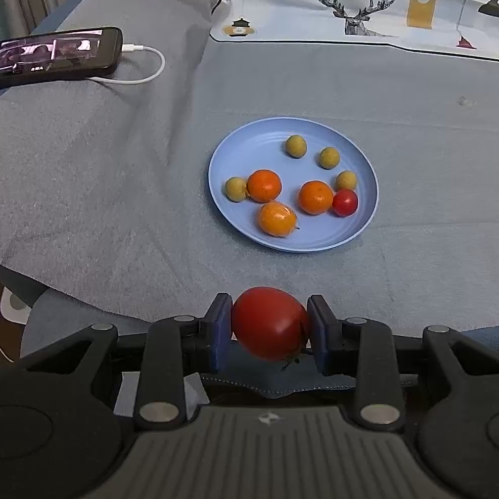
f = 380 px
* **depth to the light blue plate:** 472 mm.
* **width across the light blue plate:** 199 mm.
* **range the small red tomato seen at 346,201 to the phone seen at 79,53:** 325 mm.
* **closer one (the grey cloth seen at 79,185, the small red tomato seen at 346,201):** The grey cloth.
